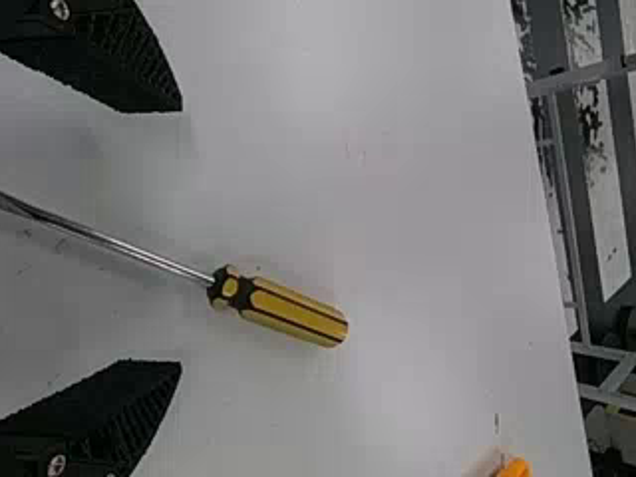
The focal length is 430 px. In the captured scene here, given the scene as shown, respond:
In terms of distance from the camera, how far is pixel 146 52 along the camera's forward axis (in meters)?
0.186

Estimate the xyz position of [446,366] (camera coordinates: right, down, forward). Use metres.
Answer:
(0.093, 0.093, 0.309)

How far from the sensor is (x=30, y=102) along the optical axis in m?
0.170

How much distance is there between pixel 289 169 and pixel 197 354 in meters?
0.105

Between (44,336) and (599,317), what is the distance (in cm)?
250.5

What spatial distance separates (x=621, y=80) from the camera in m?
2.308

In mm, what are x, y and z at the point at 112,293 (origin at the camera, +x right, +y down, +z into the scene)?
(-87, 23, 187)

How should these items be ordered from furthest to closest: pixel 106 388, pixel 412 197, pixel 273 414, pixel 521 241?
pixel 521 241, pixel 412 197, pixel 273 414, pixel 106 388

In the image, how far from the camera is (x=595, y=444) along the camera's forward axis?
209.2 centimetres

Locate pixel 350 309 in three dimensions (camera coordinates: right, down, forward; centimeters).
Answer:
(2.0, 4.2, 25.9)

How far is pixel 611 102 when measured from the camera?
223.4 cm

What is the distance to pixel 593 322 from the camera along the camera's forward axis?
207.1 cm

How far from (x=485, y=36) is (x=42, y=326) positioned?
1.156ft

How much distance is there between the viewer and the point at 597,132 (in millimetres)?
2120

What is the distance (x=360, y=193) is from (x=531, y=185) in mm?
200

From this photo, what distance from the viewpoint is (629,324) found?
7.682 ft

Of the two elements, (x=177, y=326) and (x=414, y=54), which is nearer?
(x=177, y=326)

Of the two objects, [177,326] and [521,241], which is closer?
[177,326]

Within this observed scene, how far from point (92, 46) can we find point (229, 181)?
0.265 ft

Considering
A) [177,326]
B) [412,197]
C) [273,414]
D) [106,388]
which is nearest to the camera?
[106,388]

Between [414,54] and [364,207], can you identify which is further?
[414,54]

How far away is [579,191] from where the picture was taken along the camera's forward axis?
6.550ft

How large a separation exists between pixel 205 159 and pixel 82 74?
60 millimetres
